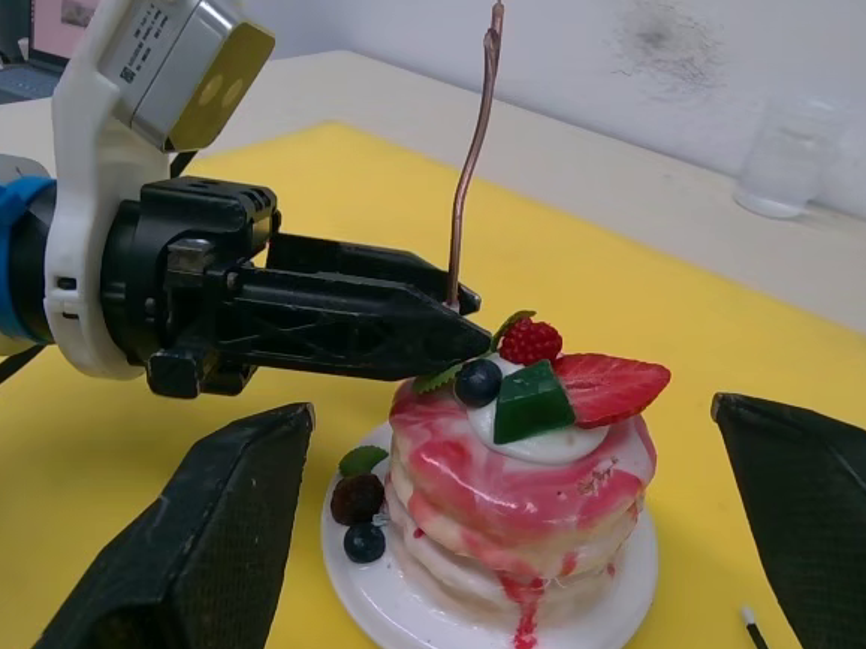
The camera depth at the cake is 163 millimeters.
The breadth of the cake is about 81 millimeters.
